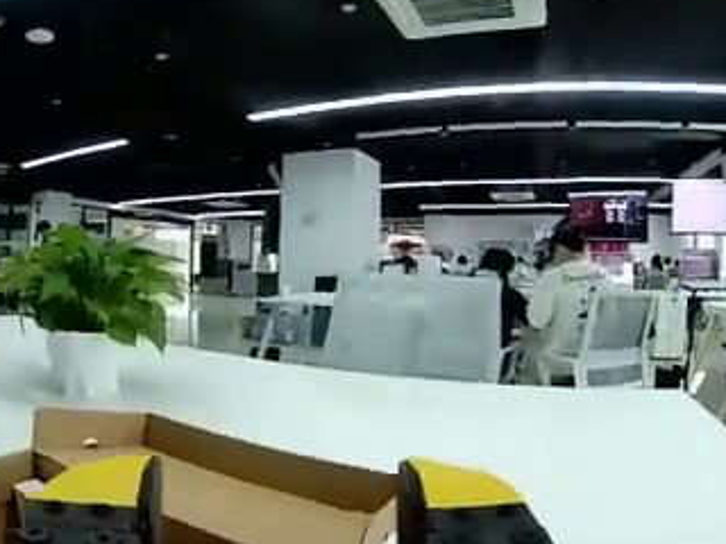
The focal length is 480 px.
Prompt: Between the spot at <586, 35> and the spot at <291, 531>, which is nearer the lens? Return JSON.
Response: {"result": "spot at <291, 531>"}

Prompt: Depth estimate for the spot at <359, 413>, please. Report lengths in meters. Return JSON.
Response: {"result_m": 0.83}

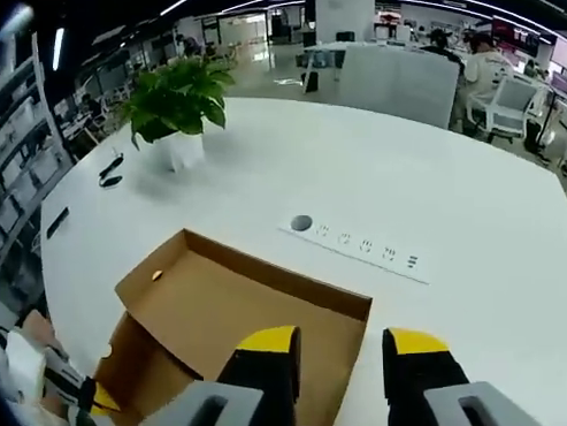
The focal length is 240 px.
Prompt: Between the spot at <235, 210> and the spot at <370, 350>, which is nearer the lens? Return JSON.
Response: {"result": "spot at <370, 350>"}

Prompt: Depth estimate for the spot at <285, 288>, please. Report lengths in meters. Return JSON.
Response: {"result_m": 0.30}

